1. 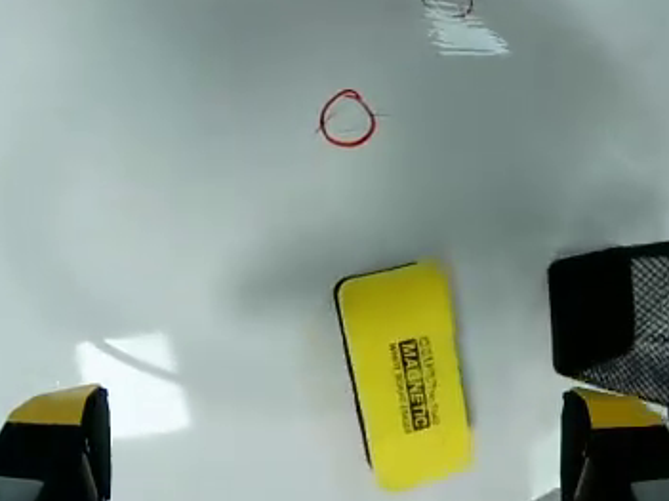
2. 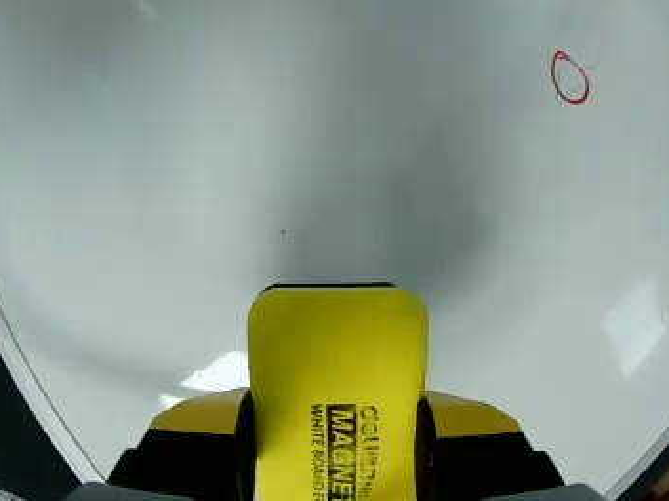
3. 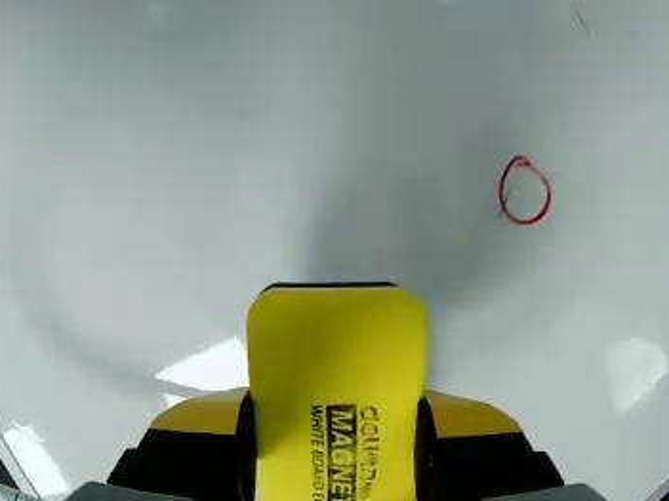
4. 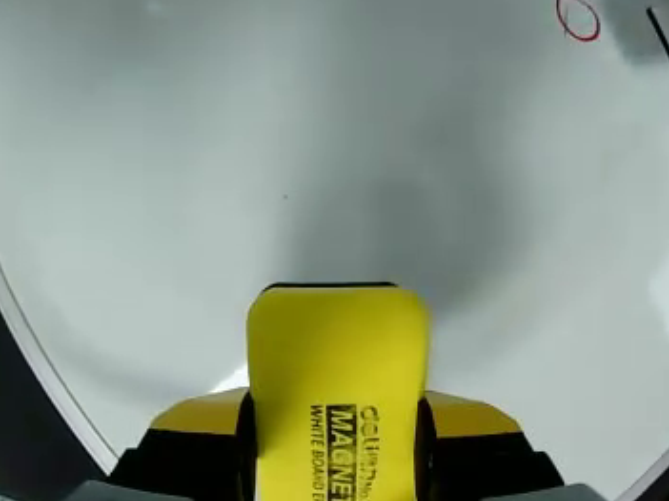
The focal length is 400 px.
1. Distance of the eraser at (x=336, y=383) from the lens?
around 9.4 cm
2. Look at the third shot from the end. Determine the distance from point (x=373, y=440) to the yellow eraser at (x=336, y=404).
around 1.4 cm
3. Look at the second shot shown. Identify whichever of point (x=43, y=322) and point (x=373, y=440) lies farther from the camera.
point (x=43, y=322)
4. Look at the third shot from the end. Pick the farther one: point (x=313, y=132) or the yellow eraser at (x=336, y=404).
point (x=313, y=132)
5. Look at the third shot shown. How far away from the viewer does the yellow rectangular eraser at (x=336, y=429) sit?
around 9.5 cm
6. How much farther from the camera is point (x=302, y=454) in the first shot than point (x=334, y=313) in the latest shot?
9.7 cm
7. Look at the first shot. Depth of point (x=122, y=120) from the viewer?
around 19.1 cm
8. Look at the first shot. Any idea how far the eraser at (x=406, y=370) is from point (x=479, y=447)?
around 8.4 cm
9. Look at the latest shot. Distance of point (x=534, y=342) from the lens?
around 16.8 cm
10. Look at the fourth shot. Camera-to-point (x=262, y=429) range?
around 9.4 cm
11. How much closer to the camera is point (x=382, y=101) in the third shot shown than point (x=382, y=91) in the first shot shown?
3.7 cm
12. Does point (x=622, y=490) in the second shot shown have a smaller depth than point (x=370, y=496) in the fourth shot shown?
nope
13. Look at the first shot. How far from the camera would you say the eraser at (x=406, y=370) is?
around 17.5 cm
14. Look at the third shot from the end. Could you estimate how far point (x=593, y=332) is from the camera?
around 19.0 cm
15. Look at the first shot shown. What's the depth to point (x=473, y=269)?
around 20.9 cm
